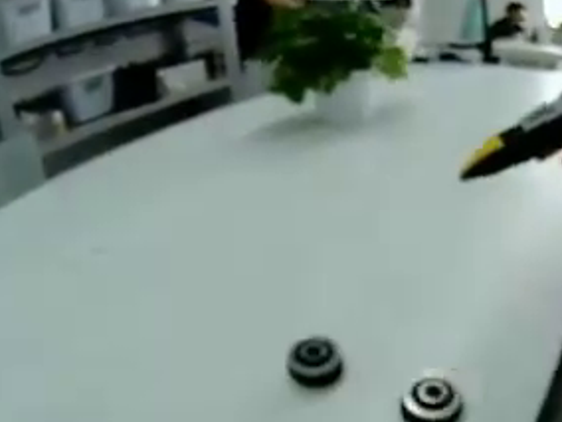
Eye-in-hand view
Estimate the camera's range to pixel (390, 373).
299 mm.
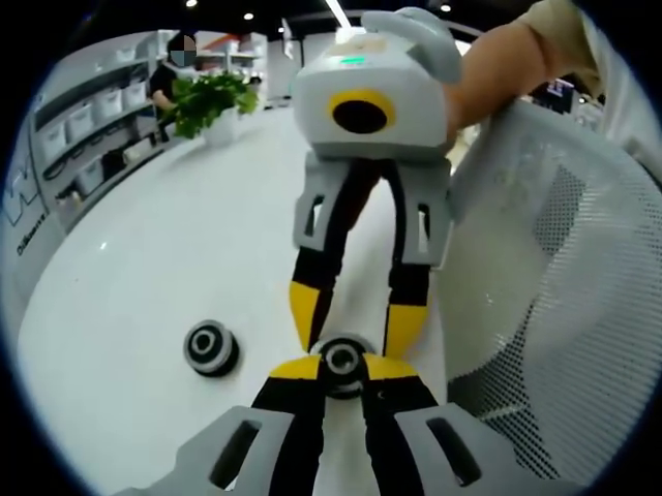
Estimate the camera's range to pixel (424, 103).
67 mm.
